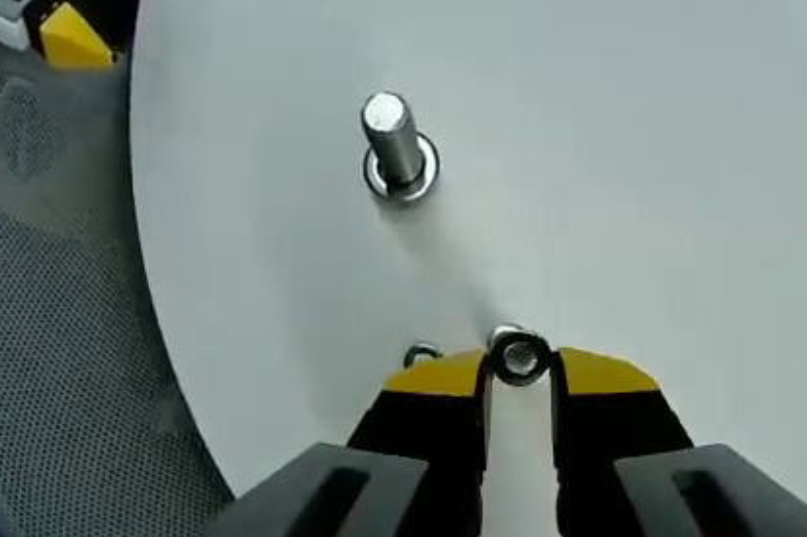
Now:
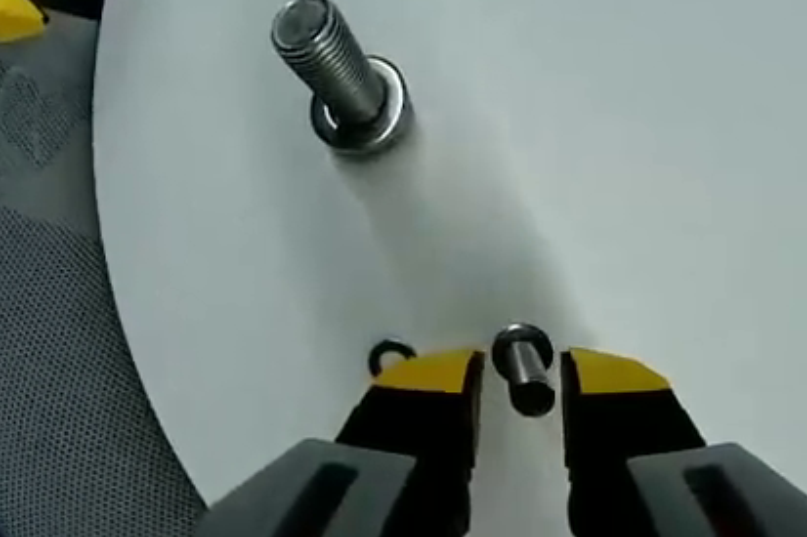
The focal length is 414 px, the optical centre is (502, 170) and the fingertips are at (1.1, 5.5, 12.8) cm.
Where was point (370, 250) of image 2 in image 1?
[406, 277]
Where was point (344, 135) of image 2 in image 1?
[389, 189]
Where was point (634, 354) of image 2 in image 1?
[624, 356]
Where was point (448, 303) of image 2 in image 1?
[468, 317]
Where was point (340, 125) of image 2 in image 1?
[386, 180]
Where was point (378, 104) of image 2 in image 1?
[417, 170]
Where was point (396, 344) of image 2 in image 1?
[425, 348]
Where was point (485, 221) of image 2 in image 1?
[497, 255]
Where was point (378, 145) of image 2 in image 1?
[413, 198]
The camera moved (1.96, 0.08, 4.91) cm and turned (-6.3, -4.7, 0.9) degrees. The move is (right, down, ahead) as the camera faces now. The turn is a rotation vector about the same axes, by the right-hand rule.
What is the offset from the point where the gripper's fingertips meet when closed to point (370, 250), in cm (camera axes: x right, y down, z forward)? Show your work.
In image 1: (406, 277)
Lens distortion: small
With the camera's turn undone = (406, 277) rotated by (6.3, 4.7, -0.9) degrees = (444, 230)
Parallax in x = 444 - 370 = 74 px
Pixels from centre = 444 - 502 = -58 px
Depth = (focal length * move right - pixels from centre * move ahead) / parallax = (414 * 1.96 - (-58) * 4.91) / 74 = (811.44 - (-284.78)) / 74 = 1096.22 / 74 = 14.8 cm
Right of the camera ≈ -5.0 cm
Down from the camera ≈ 3.0 cm
From the fingertips = (right, down, depth) - fingertips = (-5.0, 3.0, 14.8) - (1.1, 5.5, 12.8) = (-6.1, -2.5, 2.0) cm
Is that point where the fingertips would close? no
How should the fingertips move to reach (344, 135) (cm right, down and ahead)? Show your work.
In image 1: (389, 189)
Lens distortion: small
With the camera's turn undone = (389, 189) rotated by (6.3, 4.7, -0.9) degrees = (425, 145)
Parallax in x = 425 - 344 = 81 px
Pixels from centre = 425 - 502 = -77 px
Depth = (focal length * move right - pixels from centre * move ahead) / parallax = (414 * 1.96 - (-77) * 4.91) / 81 = (811.44 - (-378.07)) / 81 = 1189.51 / 81 = 14.7 cm
Right of the camera ≈ -5.9 cm
Down from the camera ≈ -1.3 cm
From the fingertips = (right, down, depth) - fingertips = (-5.9, -1.3, 14.7) - (1.1, 5.5, 12.8) = (-7.0, -6.8, 1.9) cm
Is that point where the fingertips would close? no
